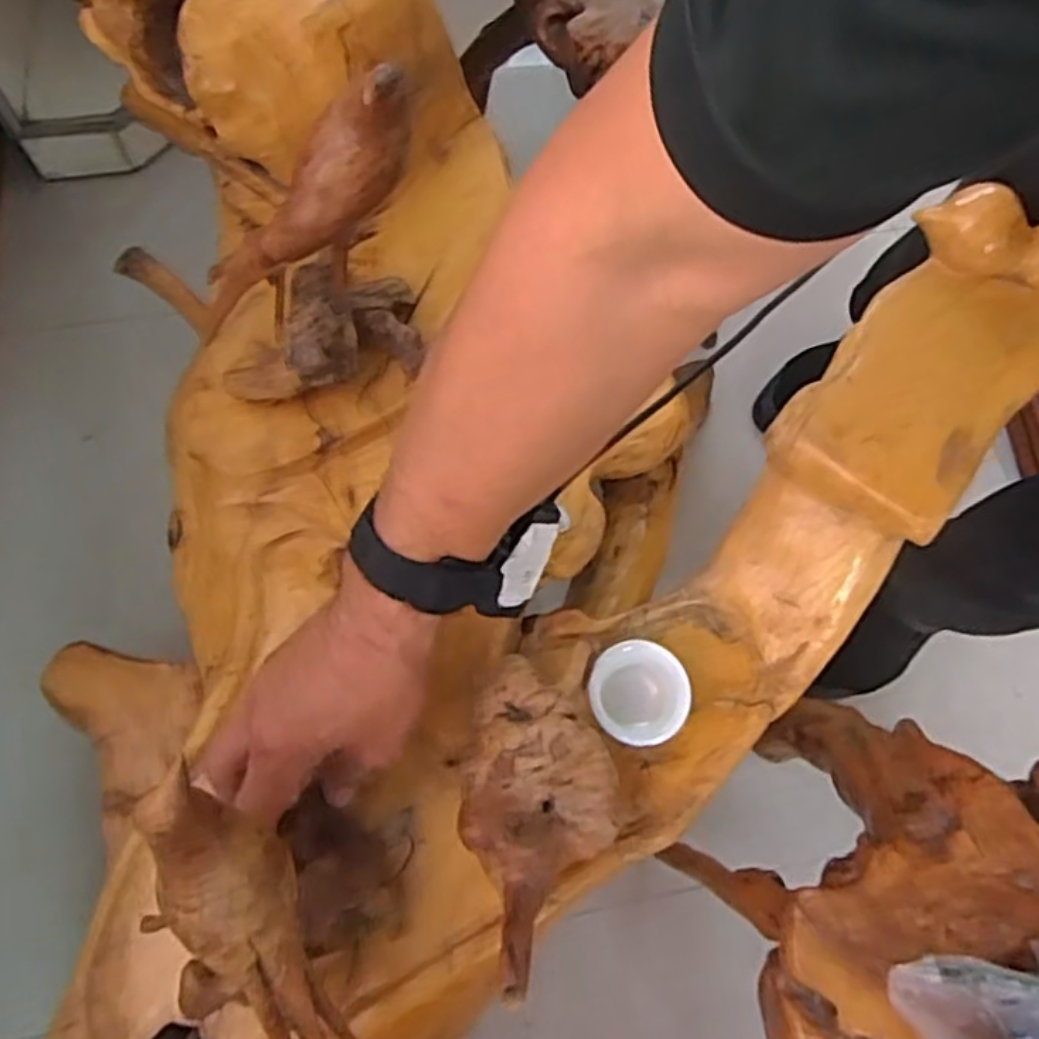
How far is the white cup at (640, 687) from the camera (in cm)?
54.7
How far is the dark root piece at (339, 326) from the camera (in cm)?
59.7
